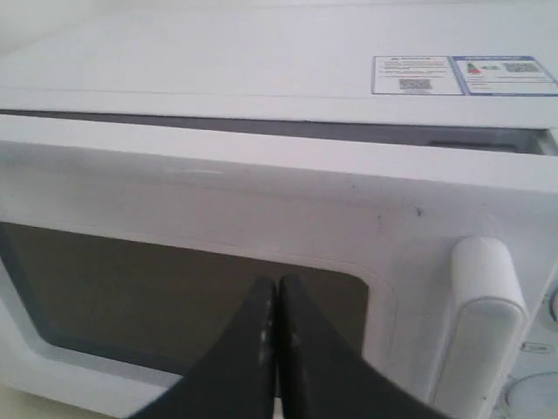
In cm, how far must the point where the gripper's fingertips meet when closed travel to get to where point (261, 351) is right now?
4.0

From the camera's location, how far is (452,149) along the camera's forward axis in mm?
170

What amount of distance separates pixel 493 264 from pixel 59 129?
0.632 ft

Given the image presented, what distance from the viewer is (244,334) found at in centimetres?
8.5

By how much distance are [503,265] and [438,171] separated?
0.128 ft

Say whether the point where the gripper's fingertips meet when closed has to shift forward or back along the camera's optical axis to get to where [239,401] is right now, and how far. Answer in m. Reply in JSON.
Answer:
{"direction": "back", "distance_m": 0.057}

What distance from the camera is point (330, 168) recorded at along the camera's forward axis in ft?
0.541

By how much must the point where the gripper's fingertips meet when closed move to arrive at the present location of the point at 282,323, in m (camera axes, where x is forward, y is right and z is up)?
(-0.023, 0.002, 0.002)

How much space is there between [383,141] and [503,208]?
61 mm

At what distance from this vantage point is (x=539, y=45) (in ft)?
0.891

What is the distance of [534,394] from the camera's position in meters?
0.221

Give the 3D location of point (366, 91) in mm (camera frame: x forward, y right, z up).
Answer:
(227, 47, 52)

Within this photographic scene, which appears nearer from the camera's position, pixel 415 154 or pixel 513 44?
pixel 415 154

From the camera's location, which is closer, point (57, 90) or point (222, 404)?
point (222, 404)

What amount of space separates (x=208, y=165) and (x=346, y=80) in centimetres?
10.8

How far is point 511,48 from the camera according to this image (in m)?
0.270

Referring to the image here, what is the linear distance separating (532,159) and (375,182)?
59 mm

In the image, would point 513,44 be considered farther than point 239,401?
Yes

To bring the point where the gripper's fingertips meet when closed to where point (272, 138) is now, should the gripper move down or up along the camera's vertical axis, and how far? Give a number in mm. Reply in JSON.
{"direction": "up", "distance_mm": 55}

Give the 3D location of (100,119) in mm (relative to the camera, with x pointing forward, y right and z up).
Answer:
(226, -92, 38)

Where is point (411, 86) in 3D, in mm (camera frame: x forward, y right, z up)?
(227, 70, 55)

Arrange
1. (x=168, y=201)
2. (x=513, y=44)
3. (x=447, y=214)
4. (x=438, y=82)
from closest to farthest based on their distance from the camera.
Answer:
(x=447, y=214), (x=168, y=201), (x=438, y=82), (x=513, y=44)

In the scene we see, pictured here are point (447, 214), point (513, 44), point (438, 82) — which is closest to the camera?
point (447, 214)

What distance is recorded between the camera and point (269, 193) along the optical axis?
0.176 meters

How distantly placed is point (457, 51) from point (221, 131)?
16.8 centimetres

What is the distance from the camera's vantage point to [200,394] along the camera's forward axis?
65 millimetres

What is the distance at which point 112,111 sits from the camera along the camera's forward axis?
0.228 metres
